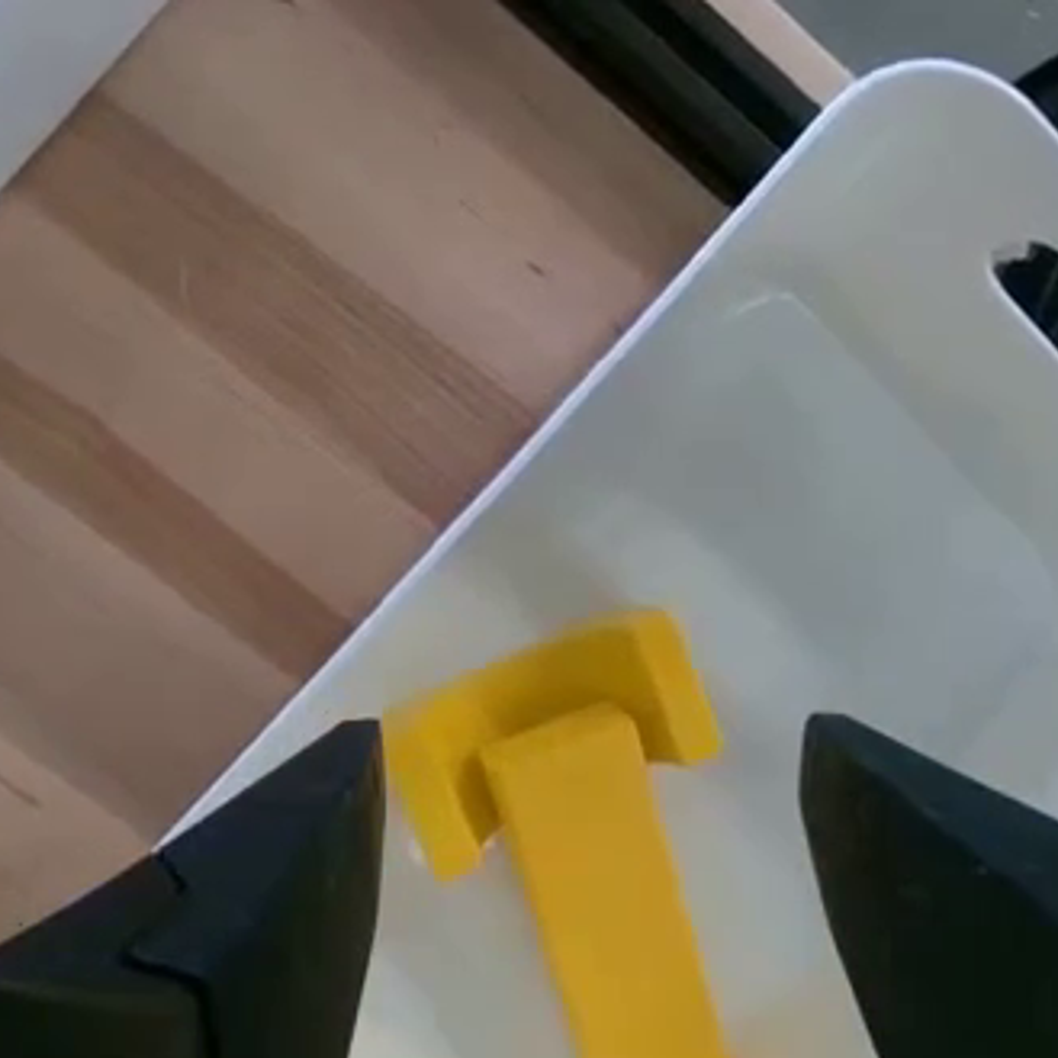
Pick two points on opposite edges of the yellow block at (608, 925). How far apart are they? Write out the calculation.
Actual size: about 2.9 cm
Edge pixels: (545, 946), (679, 902)
Apparent size = sqrt((679 - 545)^2 + (946 - 902)^2) = 141 px
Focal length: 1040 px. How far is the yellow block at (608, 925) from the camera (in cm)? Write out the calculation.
Depth = focal length * actual size / apparent size = 1040 * 2.9 / 141 = 21.4 cm
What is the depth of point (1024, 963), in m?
0.068
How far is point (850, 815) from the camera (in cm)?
9.3
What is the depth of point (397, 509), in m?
0.224
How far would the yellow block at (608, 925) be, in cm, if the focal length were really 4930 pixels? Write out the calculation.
Depth = focal length * actual size / apparent size = 4930 * 2.9 / 141 = 101.4 cm
